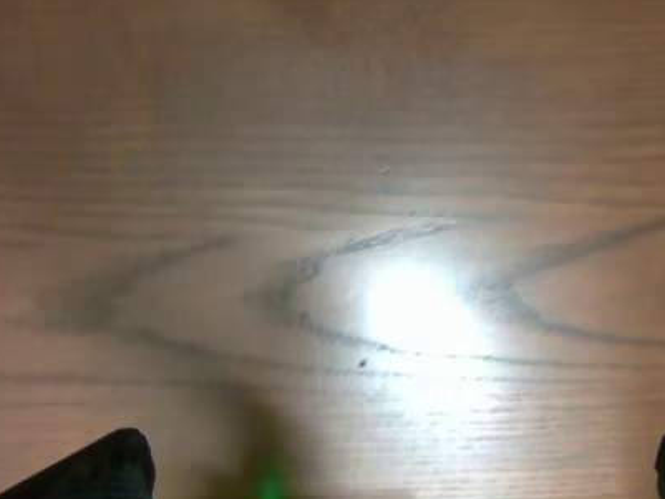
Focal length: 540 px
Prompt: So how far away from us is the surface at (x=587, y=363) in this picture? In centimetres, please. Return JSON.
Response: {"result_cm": 26.8}

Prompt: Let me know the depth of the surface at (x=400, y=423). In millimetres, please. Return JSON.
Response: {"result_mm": 292}

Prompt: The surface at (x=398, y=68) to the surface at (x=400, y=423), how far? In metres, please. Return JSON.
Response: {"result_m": 0.184}

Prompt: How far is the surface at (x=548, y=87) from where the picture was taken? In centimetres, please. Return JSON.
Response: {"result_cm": 21.9}

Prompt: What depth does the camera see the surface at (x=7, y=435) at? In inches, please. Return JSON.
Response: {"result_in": 12.4}

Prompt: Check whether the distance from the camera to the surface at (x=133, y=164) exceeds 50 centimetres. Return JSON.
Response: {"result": false}

